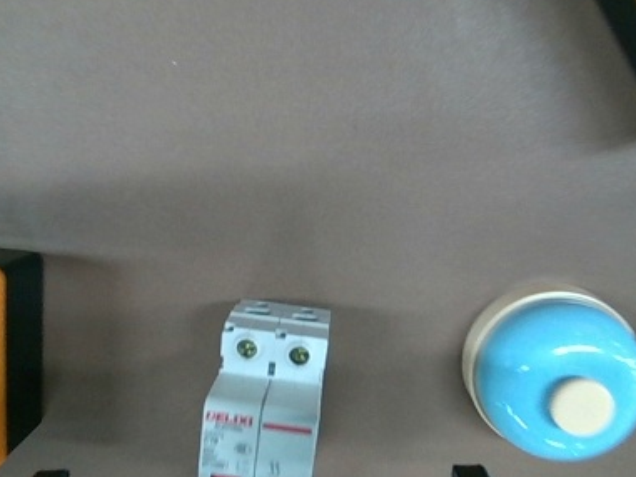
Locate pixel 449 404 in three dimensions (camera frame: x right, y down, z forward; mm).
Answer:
(53, 67, 260)

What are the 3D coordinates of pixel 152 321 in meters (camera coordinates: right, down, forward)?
(-0.067, 0.033, 0.261)

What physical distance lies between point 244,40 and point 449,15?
75 mm

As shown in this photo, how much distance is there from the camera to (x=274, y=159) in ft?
0.809

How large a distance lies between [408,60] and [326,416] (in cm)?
14.3

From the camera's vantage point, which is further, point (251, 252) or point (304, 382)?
point (251, 252)

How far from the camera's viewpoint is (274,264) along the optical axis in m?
0.254

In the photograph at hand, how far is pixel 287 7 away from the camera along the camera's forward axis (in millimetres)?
236

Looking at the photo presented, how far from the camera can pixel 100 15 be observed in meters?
0.240

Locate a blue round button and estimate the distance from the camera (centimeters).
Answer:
[555,379], 21.7 centimeters

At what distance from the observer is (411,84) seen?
9.39 inches

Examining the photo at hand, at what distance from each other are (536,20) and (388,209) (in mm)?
85

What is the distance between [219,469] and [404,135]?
13.4 centimetres

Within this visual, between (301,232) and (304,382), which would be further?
(301,232)

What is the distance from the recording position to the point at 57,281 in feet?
0.852

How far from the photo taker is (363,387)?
261mm

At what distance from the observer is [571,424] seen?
21.4 cm

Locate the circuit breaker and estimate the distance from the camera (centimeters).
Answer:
(262,422), 19.7 centimeters
